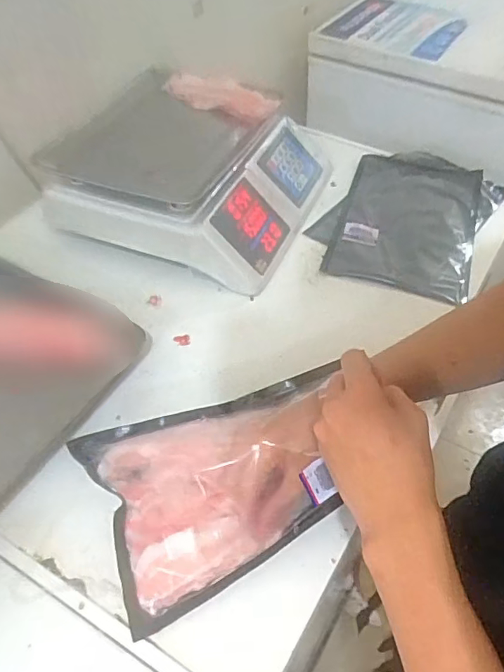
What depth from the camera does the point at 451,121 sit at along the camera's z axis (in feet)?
3.767

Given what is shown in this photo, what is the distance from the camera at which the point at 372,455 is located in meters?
0.348

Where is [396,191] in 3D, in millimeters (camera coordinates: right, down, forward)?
(233, -231, 824)

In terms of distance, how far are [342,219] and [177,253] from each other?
261mm

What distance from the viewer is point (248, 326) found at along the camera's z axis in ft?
2.135

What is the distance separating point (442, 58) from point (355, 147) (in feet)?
1.433

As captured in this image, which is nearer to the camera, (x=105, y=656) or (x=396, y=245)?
(x=105, y=656)

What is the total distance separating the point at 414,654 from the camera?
29.7 cm

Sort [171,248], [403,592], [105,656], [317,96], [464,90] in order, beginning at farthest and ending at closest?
1. [317,96]
2. [464,90]
3. [171,248]
4. [105,656]
5. [403,592]

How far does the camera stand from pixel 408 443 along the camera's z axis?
1.142ft

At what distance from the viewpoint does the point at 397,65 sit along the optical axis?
1.168 m

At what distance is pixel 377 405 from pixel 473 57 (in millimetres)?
1068

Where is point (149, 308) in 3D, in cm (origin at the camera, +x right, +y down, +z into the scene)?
(-13.0, -3.3, 67.5)

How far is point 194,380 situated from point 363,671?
1065 mm

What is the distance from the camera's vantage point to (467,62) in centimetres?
111.3

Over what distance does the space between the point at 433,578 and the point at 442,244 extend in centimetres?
54.3

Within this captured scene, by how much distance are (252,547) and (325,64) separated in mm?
1119

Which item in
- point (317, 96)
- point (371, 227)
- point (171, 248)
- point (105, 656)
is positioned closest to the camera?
point (105, 656)

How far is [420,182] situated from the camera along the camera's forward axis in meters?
0.831

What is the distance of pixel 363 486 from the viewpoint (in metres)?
0.346

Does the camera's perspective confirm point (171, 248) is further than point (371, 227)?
No

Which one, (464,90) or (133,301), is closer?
(133,301)

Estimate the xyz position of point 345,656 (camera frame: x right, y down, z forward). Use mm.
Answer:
(236, 813, 1232)
